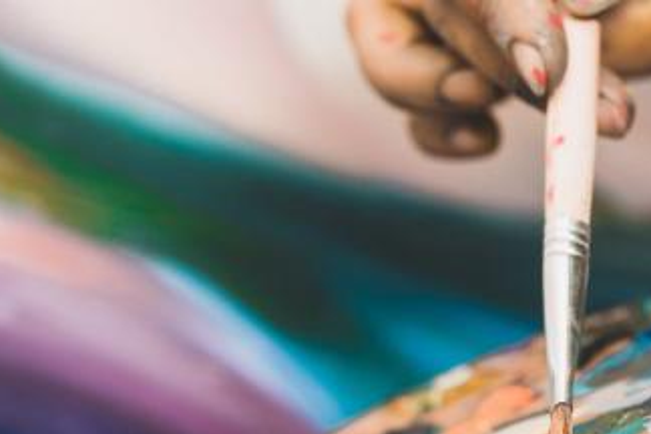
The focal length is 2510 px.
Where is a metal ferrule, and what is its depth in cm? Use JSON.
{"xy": [563, 298], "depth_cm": 54.3}
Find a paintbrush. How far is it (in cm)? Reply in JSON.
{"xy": [567, 234], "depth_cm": 54.6}
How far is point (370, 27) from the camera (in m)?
0.69
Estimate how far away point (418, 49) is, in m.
0.68
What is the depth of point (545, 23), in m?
0.58
